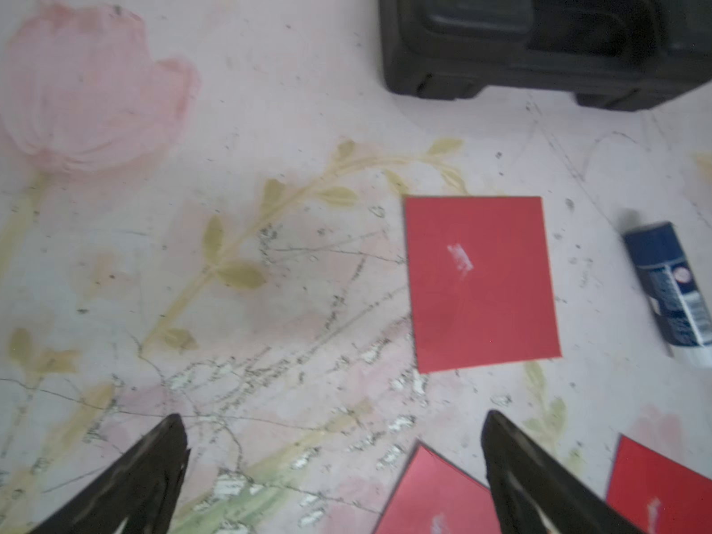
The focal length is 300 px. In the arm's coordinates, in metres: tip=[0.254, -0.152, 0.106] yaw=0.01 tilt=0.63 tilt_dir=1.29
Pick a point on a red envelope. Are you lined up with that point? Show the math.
Red envelope: at (484, 318)
Where the gripper would land if lowered vertically: (303, 369)
Error right in the image ≈ 0.123 m
Error up in the image ≈ 0.028 m
Image right, in the arm's axes = (cos(yaw), sin(yaw)) = (cos(0.01), sin(0.01)) = (1.000, 0.010)
Image up, in the arm's axes = (-sin(yaw), cos(yaw)) = (-0.010, 1.000)
Move = error right × image right + error up × image up = 0.123 × (1.000, 0.010) + 0.028 × (-0.010, 1.000) = (0.123, 0.029) m
Goal = tip + move = (0.254, -0.152) + (0.123, 0.029) = (0.377, -0.123) m
Distance to move = √(0.123² + 0.029²) = 0.126 m
Lined up (within 0.02 m)? 0.126 ≥ 0.02, so no
